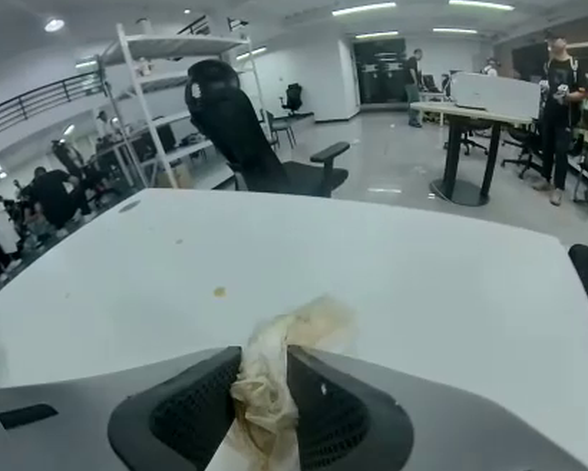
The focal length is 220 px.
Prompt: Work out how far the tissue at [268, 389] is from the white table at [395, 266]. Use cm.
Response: 12.7

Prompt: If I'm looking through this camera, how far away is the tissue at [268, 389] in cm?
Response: 9.2

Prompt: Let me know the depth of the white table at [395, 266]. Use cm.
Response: 16.5

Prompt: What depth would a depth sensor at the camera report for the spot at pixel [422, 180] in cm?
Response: 211.1

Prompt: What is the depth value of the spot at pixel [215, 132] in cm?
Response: 83.6

